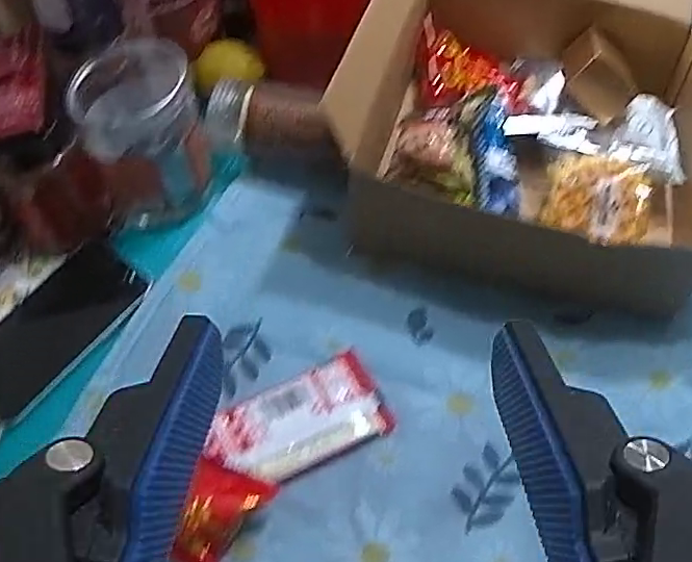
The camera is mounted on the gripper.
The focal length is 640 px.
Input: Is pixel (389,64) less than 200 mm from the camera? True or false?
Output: false
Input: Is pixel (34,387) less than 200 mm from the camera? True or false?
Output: false
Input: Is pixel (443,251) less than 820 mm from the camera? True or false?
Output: true
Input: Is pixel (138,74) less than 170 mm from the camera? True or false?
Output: false
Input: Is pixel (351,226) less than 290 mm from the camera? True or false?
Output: false
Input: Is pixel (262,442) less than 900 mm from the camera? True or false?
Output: true
